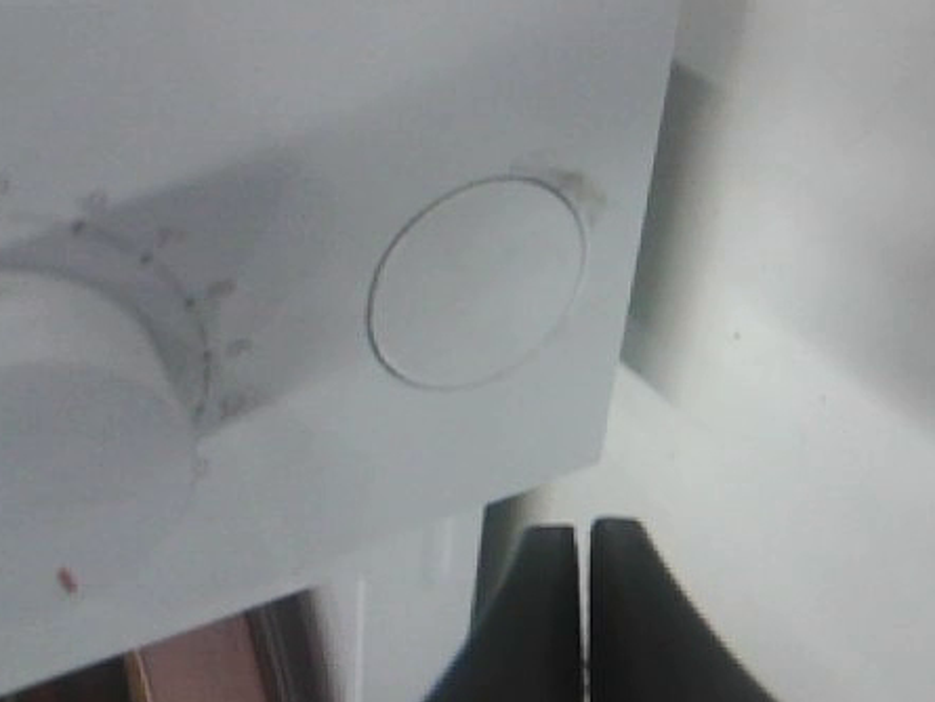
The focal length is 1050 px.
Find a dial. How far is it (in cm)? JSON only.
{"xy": [11, 408], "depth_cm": 10.3}
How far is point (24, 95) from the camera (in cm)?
10.3
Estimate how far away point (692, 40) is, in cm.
16.8
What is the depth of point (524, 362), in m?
0.161
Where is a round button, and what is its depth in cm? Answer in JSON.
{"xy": [478, 282], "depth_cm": 14.7}
